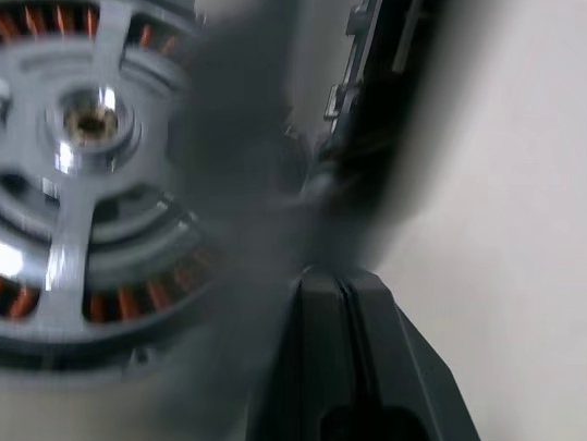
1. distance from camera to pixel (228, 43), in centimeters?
That's 14.1 centimeters.
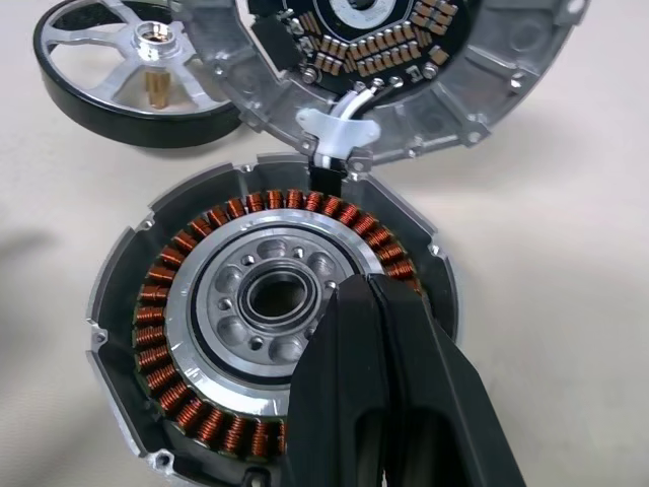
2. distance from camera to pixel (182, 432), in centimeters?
That's 9.0 centimeters.
